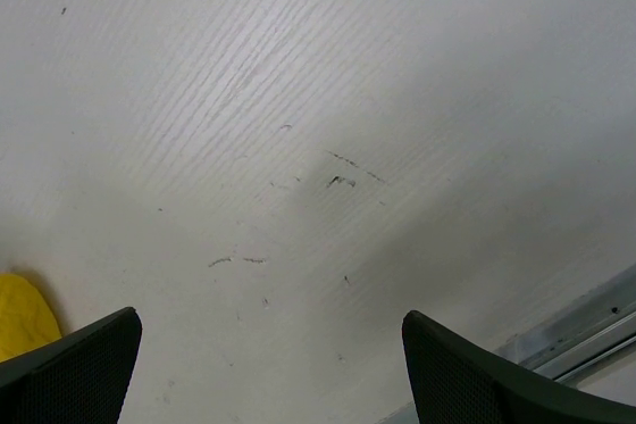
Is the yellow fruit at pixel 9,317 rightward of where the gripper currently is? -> no
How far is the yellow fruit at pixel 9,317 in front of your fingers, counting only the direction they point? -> 72 mm
